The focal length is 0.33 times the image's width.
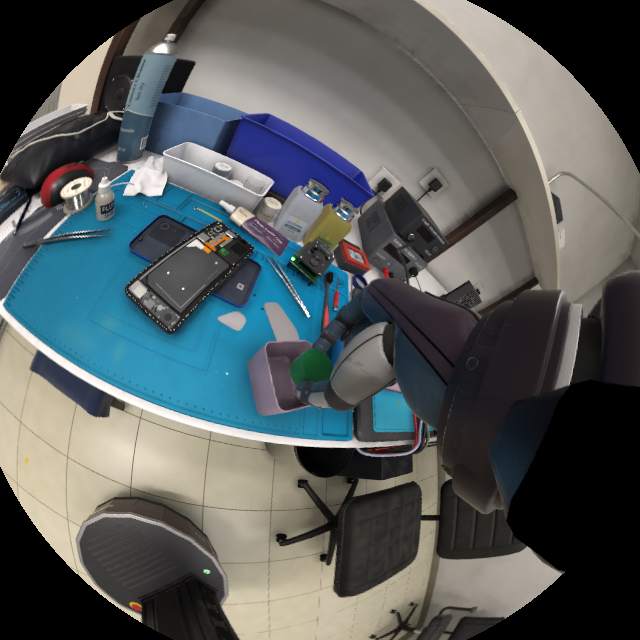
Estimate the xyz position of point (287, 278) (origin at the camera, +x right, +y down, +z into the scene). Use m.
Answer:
(-0.044, -0.056, 0.280)

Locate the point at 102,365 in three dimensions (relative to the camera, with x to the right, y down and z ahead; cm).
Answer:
(-18.5, 3.9, 10.9)

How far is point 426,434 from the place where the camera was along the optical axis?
29.8 centimetres

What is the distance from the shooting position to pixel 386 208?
1.624 ft

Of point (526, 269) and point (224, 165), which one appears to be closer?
point (224, 165)

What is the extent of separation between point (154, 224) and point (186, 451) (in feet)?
2.723

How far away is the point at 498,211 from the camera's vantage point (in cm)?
50.5

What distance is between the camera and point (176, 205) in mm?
222

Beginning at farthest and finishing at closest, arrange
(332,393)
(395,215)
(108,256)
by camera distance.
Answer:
(395,215)
(108,256)
(332,393)

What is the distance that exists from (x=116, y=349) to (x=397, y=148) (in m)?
0.765

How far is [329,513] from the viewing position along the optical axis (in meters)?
0.680

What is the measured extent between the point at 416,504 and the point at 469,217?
3.833 feet

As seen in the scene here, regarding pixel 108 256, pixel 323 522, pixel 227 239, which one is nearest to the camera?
pixel 108 256

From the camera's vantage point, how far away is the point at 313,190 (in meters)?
0.274

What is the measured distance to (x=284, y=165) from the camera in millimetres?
308

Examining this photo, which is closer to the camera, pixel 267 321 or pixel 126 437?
pixel 267 321

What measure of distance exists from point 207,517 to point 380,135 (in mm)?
1478

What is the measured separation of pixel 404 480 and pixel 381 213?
1.673m

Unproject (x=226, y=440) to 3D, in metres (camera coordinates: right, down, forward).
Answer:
(-0.394, 0.507, 0.733)

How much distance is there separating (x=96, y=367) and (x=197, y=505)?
2.811 ft

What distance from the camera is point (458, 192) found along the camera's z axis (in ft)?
1.779

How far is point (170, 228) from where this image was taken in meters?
0.204

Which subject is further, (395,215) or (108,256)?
(395,215)
